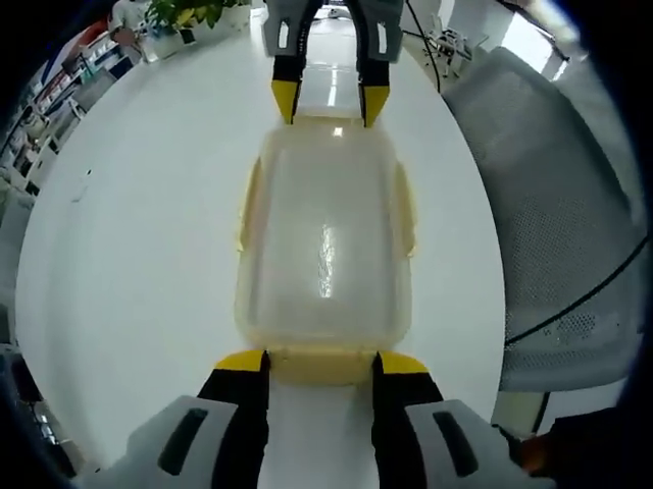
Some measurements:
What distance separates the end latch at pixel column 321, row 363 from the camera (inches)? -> 4.4
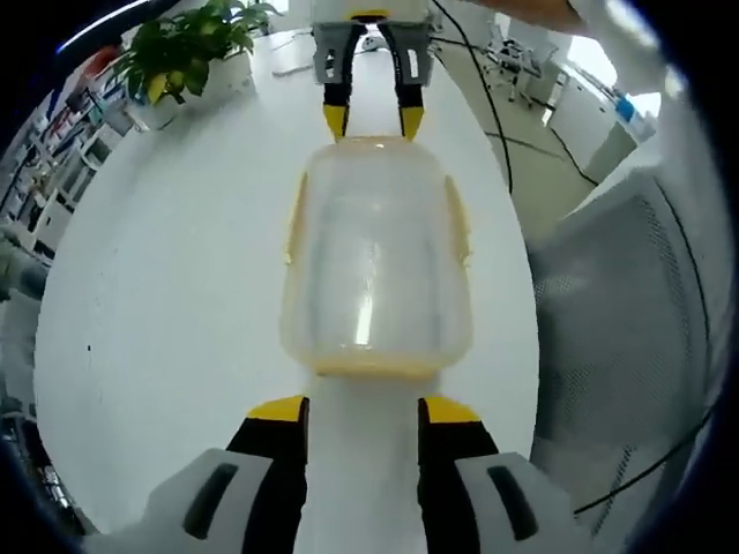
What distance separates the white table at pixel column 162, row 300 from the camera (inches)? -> 8.2
